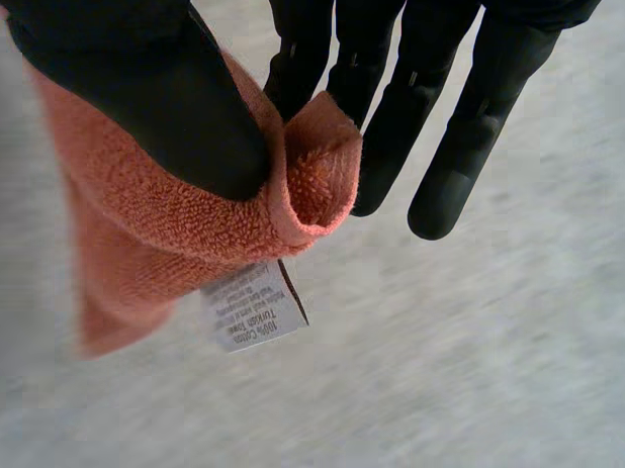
* **shallower of the point at (x=577, y=398) and the point at (x=310, y=307):** The point at (x=310, y=307)
* **depth order the point at (x=47, y=333) vs the point at (x=550, y=170) - farther:** The point at (x=550, y=170)
* **depth to the point at (x=475, y=348):** 645 millimetres
* **more remote of the point at (x=272, y=363) and the point at (x=586, y=137):** The point at (x=586, y=137)
